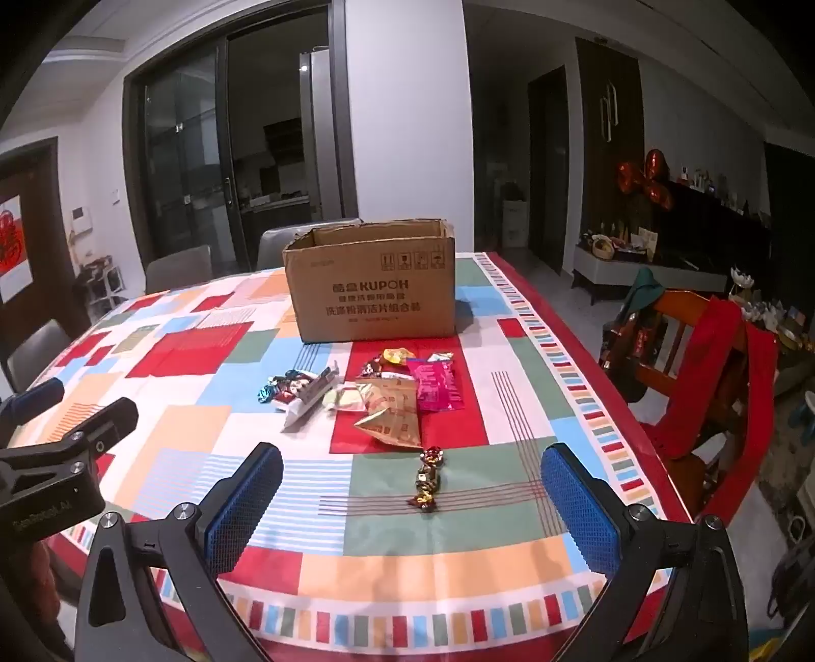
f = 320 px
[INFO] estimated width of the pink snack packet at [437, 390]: 4.3 cm
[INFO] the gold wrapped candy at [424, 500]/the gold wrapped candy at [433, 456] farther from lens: the gold wrapped candy at [433, 456]
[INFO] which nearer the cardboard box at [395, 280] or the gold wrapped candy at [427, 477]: the gold wrapped candy
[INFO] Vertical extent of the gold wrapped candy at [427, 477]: 1.8 cm
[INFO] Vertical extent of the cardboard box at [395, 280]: 14.8 cm
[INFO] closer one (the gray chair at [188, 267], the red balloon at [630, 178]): the gray chair
